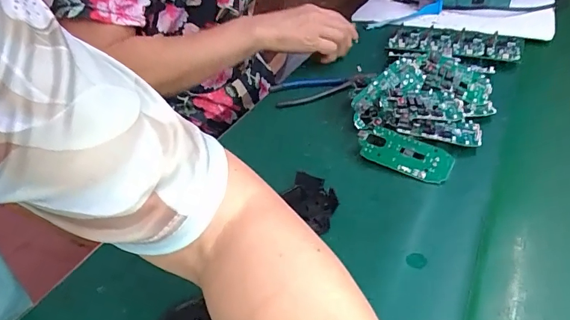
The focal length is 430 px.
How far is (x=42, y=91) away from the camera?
17.5 cm

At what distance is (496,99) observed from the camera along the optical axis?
50.9 centimetres

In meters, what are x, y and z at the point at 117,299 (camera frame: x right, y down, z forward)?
(-0.129, 0.108, 0.330)

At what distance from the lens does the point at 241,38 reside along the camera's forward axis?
0.562 m

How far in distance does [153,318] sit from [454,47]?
0.539 meters

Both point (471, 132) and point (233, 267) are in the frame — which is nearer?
point (233, 267)

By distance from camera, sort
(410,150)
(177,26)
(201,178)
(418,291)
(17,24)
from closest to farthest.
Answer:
(17,24), (201,178), (418,291), (410,150), (177,26)

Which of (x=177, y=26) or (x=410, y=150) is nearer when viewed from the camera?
(x=410, y=150)

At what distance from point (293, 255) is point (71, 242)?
0.456 meters

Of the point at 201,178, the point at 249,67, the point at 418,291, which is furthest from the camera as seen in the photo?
the point at 249,67

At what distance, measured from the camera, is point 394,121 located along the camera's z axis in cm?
46.2

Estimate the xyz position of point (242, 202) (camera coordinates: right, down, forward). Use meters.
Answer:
(-0.022, 0.022, 0.222)

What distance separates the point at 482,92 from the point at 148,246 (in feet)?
1.445

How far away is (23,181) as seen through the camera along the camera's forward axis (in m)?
0.183

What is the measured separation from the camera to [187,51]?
1.935 feet

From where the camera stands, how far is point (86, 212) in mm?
194

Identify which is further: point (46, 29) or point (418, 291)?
point (418, 291)

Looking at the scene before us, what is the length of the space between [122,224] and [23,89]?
2.79 inches

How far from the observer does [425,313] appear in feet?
0.996

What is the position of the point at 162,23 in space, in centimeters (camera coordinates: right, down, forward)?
(-17.3, -19.2, 61.0)

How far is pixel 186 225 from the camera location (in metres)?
0.210

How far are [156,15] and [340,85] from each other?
0.890ft

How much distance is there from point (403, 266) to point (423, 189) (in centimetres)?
9.6
